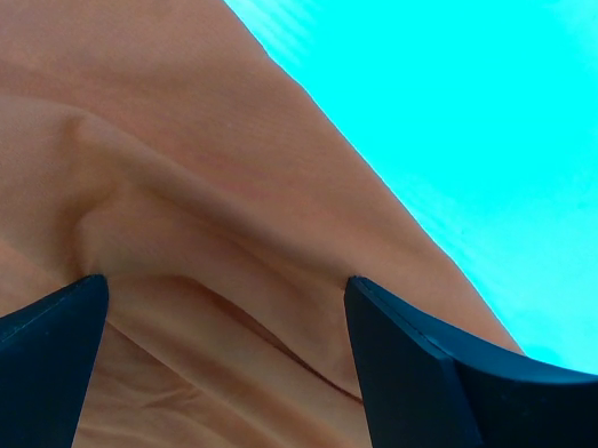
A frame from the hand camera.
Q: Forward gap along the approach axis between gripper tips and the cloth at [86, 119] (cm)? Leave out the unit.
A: 2.6
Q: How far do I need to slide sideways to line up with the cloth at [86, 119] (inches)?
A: left by 1.5
